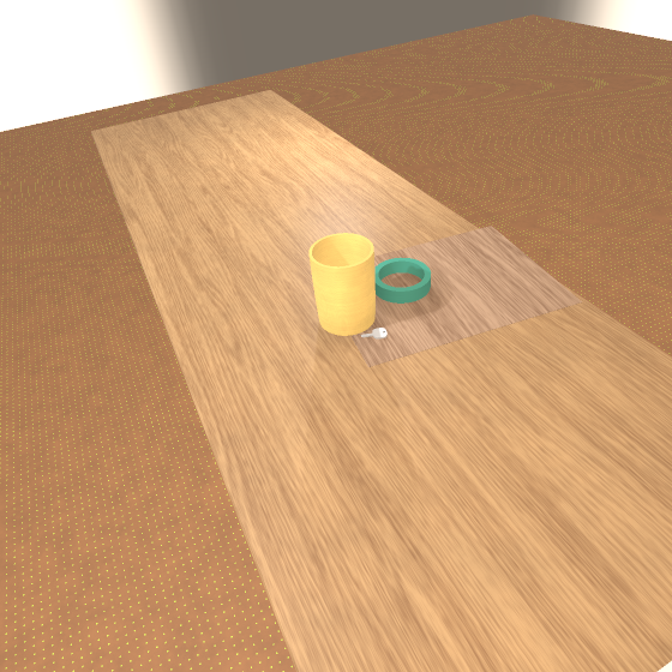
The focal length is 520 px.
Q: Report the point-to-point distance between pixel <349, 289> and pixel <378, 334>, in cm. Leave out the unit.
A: 9.2
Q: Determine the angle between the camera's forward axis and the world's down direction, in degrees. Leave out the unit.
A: 49
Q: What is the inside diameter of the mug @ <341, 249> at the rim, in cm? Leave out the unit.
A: 8.5
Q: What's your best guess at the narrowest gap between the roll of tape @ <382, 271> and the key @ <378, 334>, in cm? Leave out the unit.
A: 6.8
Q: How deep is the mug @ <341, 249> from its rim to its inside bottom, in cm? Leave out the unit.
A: 12.2
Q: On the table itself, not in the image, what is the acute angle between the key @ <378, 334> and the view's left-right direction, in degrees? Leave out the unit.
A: 7
